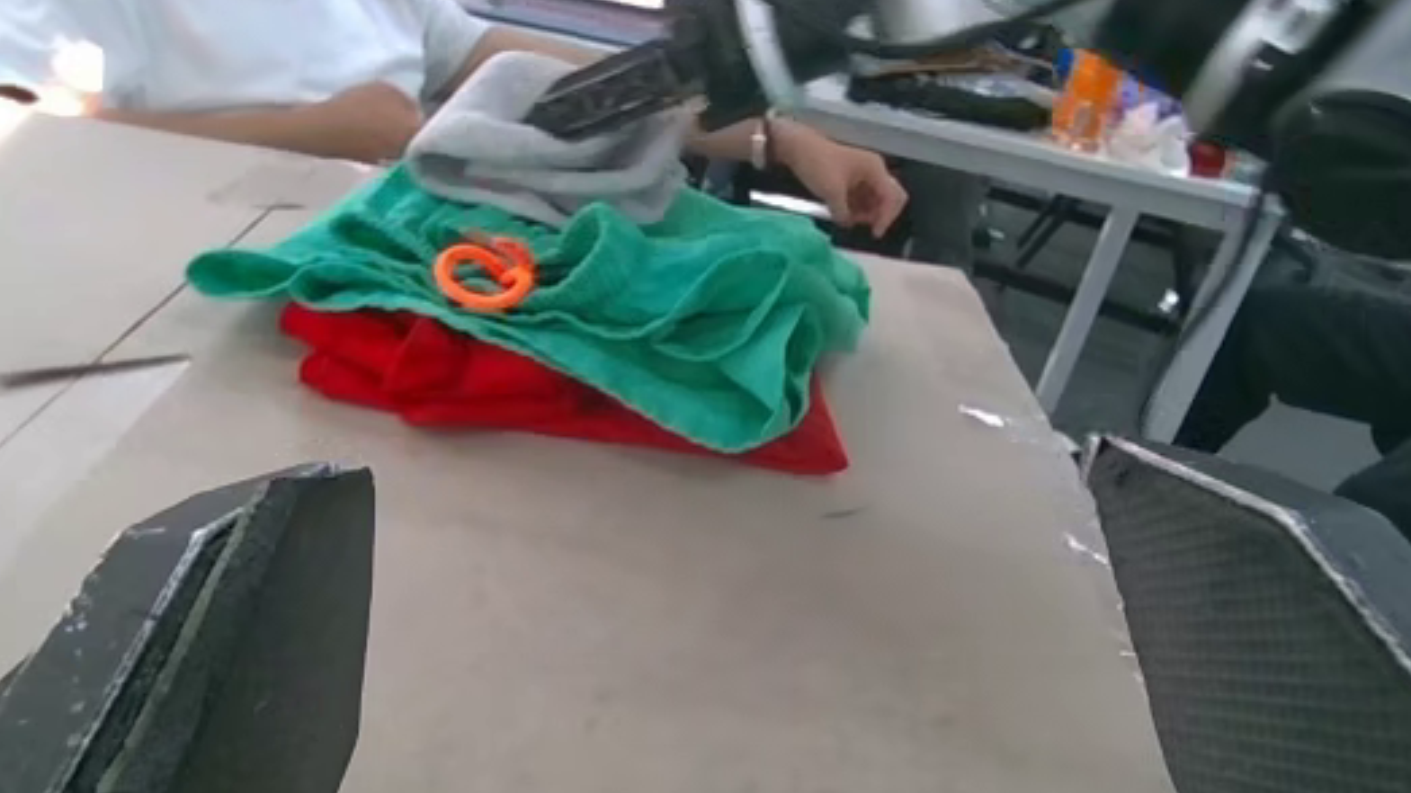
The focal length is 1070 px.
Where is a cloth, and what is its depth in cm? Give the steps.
Position in the image: (473, 155)
Edge pixels: (439, 113), (682, 174)
Apparent size = √((682 − 439)² + (174 − 113)²) = 251 px
Physical size ≈ 10.7 cm
Distance from the camera = focal length × physical size ÷ apparent size = 1070 × 10.7 ÷ 251 = 45.6 cm
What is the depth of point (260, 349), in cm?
43.1
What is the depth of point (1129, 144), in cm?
134.4
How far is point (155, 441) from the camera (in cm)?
36.1
